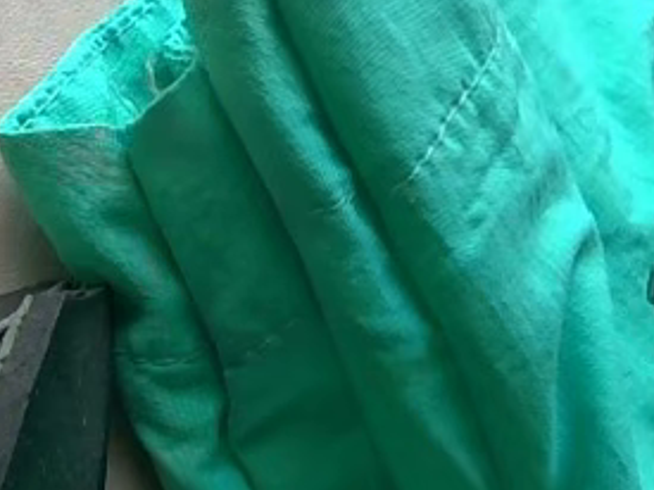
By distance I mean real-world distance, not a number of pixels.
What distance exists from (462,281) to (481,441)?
1.9 centimetres

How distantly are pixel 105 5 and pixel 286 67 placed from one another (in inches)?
1.34

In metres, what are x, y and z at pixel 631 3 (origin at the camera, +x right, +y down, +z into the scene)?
(0.064, -0.051, 0.201)

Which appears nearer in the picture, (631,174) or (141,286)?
(141,286)

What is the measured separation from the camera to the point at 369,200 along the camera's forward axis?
99 millimetres

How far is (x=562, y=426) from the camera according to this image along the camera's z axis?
0.106 metres

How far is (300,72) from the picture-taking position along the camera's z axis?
95 millimetres

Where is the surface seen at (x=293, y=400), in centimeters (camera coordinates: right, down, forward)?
(-0.4, 1.7, 10.4)

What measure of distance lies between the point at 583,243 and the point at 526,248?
0.014 metres

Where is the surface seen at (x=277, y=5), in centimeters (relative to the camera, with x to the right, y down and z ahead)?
(-0.5, -2.3, 9.1)

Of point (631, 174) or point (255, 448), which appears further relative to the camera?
point (631, 174)

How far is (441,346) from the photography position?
103mm

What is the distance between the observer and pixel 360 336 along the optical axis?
0.329 ft

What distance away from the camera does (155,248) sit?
9.8 centimetres

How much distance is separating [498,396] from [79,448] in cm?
4.5

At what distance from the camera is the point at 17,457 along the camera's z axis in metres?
0.067

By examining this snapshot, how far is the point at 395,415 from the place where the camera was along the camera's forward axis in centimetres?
10.2

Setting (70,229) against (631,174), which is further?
(631,174)

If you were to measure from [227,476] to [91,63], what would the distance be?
46 mm

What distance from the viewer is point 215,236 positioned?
9.9 cm

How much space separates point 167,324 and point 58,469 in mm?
25
